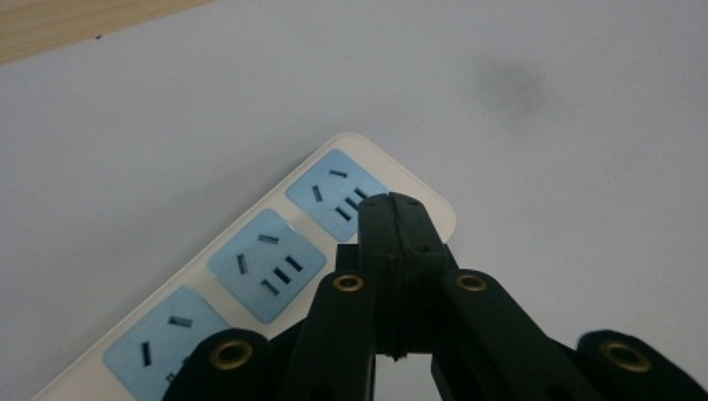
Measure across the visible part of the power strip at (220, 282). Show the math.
True size ≈ 14.5 cm
Edges: (65, 370), (412, 176)
Apparent size = sqrt((412 - 65)^2 + (370 - 176)^2) = 398 px
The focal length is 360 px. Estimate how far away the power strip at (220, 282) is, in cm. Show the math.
Depth = focal length * true size / apparent size = 360 * 14.5 / 398 = 13.1 cm
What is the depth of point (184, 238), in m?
0.169
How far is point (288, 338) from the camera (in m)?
0.066
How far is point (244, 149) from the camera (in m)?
0.194
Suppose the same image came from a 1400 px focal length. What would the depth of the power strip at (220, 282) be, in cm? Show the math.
Depth = focal length * true size / apparent size = 1400 * 14.5 / 398 = 51.0 cm
